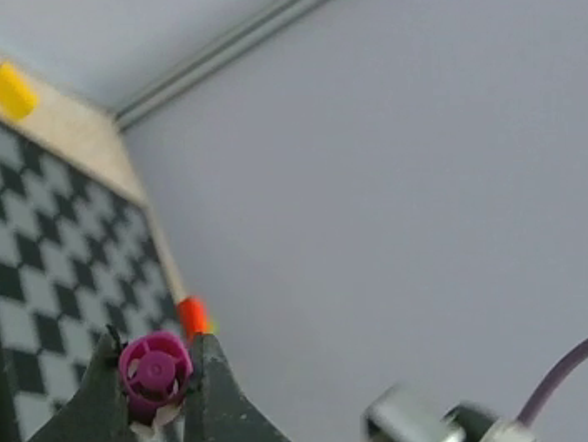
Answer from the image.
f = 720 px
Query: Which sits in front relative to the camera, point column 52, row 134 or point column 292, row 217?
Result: Point column 52, row 134
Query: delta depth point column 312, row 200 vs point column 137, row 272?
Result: 19.5 cm
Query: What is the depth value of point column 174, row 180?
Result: 96.0 cm
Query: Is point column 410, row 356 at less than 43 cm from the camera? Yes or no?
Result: No
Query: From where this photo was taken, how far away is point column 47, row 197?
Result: 61.1 cm
